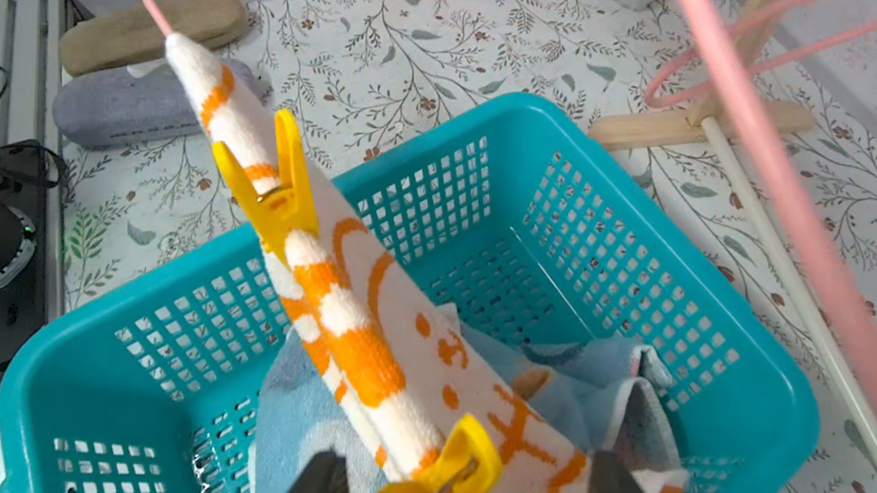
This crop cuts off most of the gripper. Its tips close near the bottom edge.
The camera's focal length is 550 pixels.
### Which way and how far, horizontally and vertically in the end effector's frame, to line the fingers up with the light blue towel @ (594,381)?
3.2 in to the right, then 7.2 in down

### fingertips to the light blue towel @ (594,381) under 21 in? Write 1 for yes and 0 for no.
1

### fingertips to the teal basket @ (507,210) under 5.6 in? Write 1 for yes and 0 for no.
0

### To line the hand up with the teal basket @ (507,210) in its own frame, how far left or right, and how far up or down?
1.2 in to the right, then 5.4 in down

